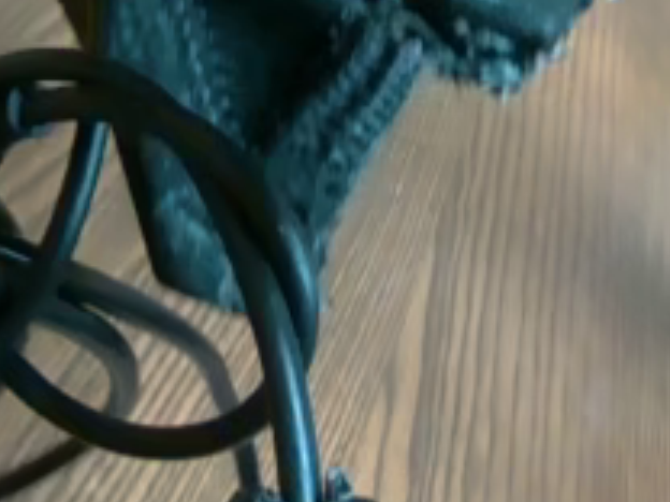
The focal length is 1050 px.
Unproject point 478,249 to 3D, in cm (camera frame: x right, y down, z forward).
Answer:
(5.9, -0.1, 43.6)

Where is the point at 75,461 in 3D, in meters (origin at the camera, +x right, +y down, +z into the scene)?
(-0.065, 0.052, 0.265)

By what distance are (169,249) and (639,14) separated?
0.68 metres

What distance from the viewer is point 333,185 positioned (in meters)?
0.14

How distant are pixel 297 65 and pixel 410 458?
0.22 metres

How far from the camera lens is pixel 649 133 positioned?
62.6cm

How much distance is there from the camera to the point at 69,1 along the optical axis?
14.5 cm

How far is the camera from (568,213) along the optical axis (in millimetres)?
505

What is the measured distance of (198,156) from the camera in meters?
0.11

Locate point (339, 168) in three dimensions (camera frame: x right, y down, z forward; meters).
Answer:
(0.001, -0.011, 0.140)

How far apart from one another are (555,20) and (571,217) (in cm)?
42.7

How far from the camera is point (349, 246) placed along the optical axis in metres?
0.38

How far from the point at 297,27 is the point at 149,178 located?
0.136 ft

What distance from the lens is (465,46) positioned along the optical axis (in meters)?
0.09

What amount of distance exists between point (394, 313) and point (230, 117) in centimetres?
24.8

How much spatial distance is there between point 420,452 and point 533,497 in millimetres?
53

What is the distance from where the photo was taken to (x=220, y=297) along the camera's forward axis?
0.398 feet

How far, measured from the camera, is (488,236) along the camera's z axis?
448 millimetres
